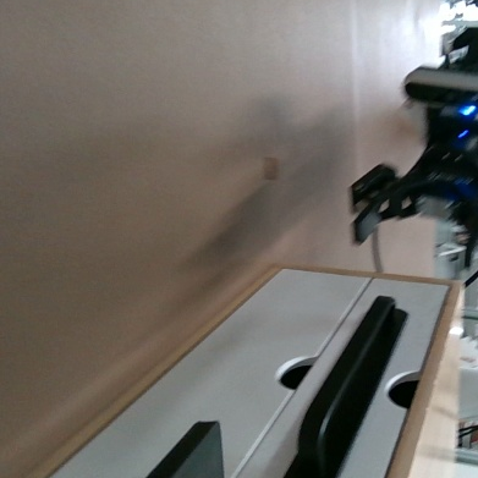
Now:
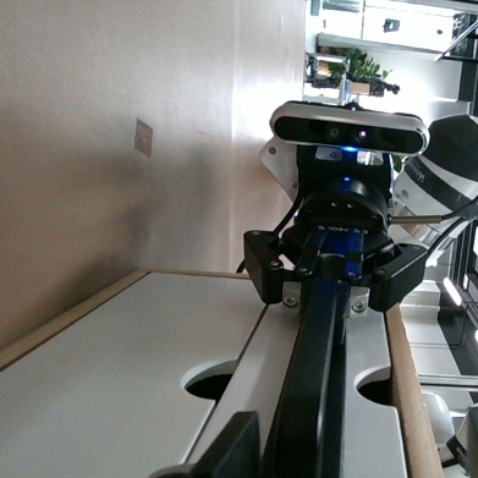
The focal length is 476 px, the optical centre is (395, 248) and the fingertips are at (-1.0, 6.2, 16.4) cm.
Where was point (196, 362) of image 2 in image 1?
[290, 357]
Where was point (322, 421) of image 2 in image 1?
[326, 425]
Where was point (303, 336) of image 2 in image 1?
[352, 343]
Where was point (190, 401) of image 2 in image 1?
[277, 391]
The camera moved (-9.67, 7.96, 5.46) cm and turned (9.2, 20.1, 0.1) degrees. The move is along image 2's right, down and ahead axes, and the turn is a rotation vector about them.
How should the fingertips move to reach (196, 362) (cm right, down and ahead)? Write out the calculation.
In image 1: (290, 357)
Lens distortion: small
Without the rotation = (290, 357) rotated by (-9.2, -20.1, -0.1) degrees = (78, 468)
Parallax in x = 78 - 196 = -118 px
Pixels from centre = 78 - 395 = -317 px
Depth = (focal length * move right - pixels from centre * move ahead) / parallax = (476 * (-9.67) - (-317) * 5.46) / (-118) = (-4602.92 - (-1730.82)) / (-118) = -2872.1 / (-118) = 24.3 cm
Right of the camera = (x - centre x) * depth / focal length = (196 - 395) * 24.3 / 476 = -10.2 cm
Down from the camera = (y - centre y) * depth / focal length = (362 - 248) * 24.3 / 476 = 5.8 cm
From the fingertips = (right, down, depth) - fingertips = (-10.2, 5.8, 24.3) - (-1.0, 6.2, 16.4) = (-9.2, -0.4, 7.9) cm
Between the fingers? no
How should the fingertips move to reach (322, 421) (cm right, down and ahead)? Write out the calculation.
In image 1: (326, 425)
Lens distortion: small
Without the rotation = (326, 425) rotated by (-9.2, -20.1, -0.1) degrees = (123, 550)
Parallax in x = 123 - 322 = -199 px
Pixels from centre = 123 - 395 = -272 px
Depth = (focal length * move right - pixels from centre * move ahead) / parallax = (476 * (-9.67) - (-272) * 5.46) / (-199) = (-4602.92 - (-1485.12)) / (-199) = -3117.8 / (-199) = 15.7 cm
Right of the camera = (x - centre x) * depth / focal length = (322 - 395) * 15.7 / 476 = -2.4 cm
Down from the camera = (y - centre y) * depth / focal length = (421 - 248) * 15.7 / 476 = 5.7 cm
From the fingertips = (right, down, depth) - fingertips = (-2.4, 5.7, 15.7) - (-1.0, 6.2, 16.4) = (-1.4, -0.5, -0.7) cm
Between the fingers? yes
